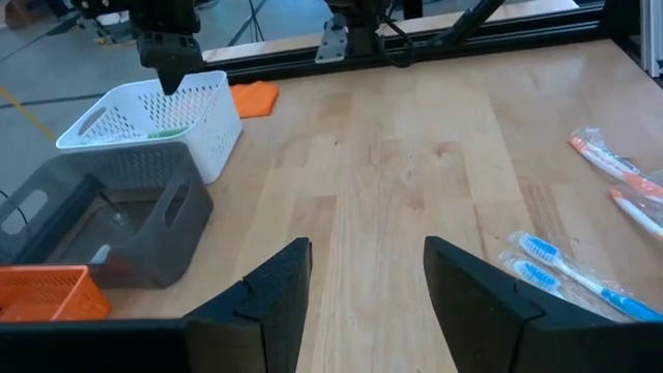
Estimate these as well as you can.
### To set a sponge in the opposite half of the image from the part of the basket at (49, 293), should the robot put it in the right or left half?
right

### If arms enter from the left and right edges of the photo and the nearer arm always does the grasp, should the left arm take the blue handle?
no

